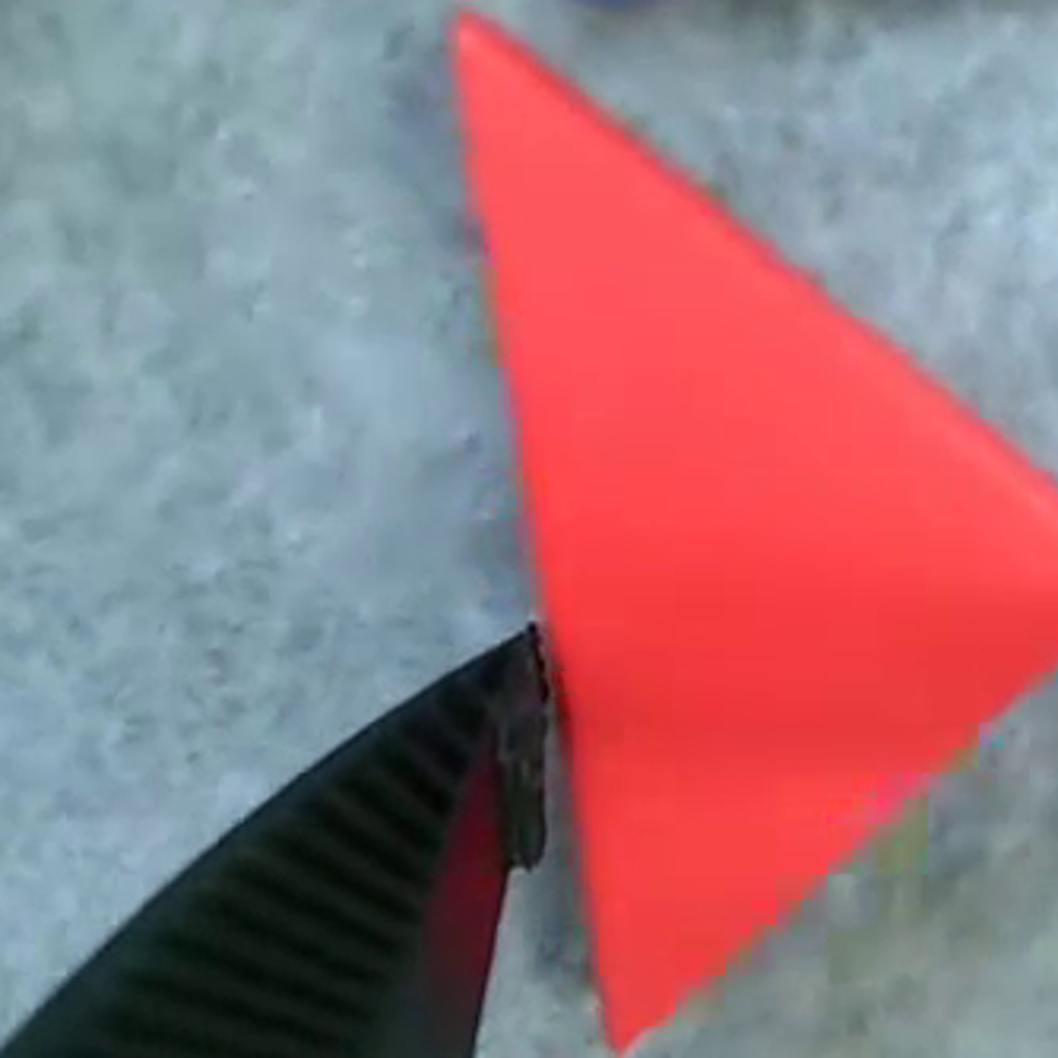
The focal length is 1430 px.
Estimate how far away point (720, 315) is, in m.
0.10
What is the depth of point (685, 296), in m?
0.10
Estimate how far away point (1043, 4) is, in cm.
10.3
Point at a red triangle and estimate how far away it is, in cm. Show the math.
Pixel: (809, 571)
Opposite edges: (530, 534), (1018, 455)
Apparent size = √((1018 - 530)² + (534 - 455)²) = 494 px
Physical size ≈ 3.8 cm
Depth = focal length · physical size / apparent size = 1430 · 3.8 / 494 = 11.0 cm
